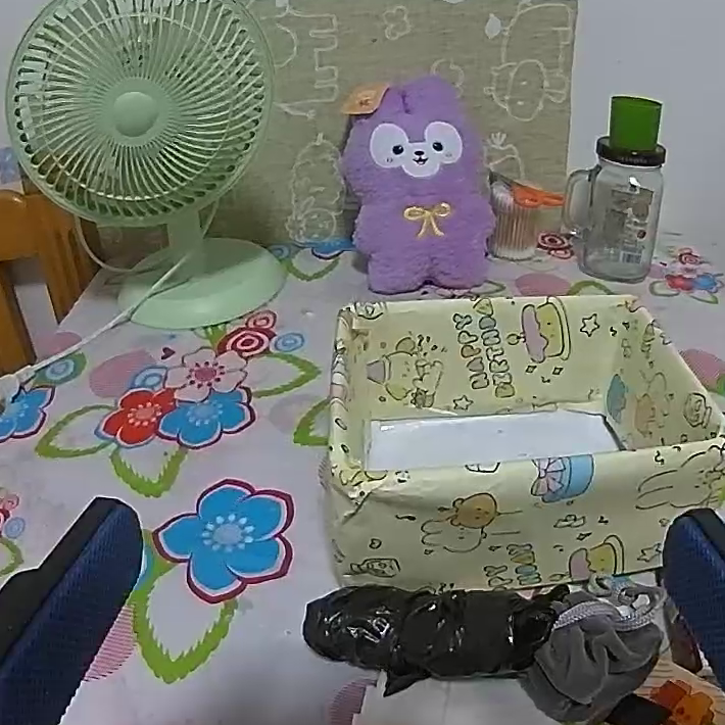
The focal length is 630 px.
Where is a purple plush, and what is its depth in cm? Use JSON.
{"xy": [412, 164], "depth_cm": 58.7}
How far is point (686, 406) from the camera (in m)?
0.313
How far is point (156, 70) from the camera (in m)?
0.410
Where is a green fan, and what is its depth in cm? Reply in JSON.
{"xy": [139, 87], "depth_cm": 40.6}
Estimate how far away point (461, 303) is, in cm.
39.1
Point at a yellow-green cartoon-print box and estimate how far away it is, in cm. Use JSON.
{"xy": [571, 515], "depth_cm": 27.9}
